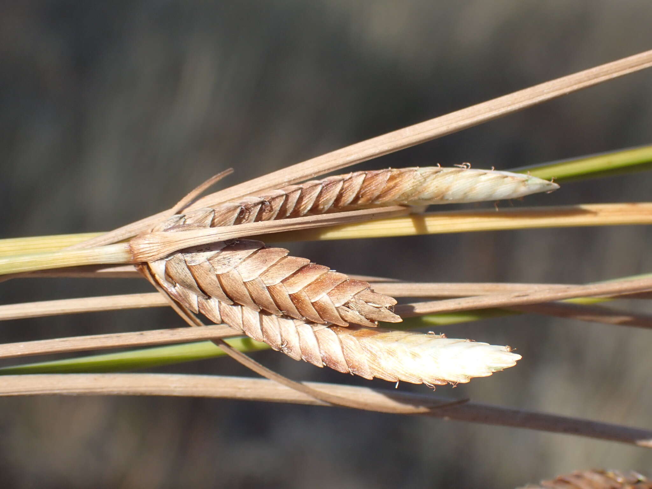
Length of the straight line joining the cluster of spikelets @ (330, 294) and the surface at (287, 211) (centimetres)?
0.4 centimetres
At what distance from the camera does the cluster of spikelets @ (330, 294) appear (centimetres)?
1.5 centimetres
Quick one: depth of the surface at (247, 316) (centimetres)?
1.7 centimetres
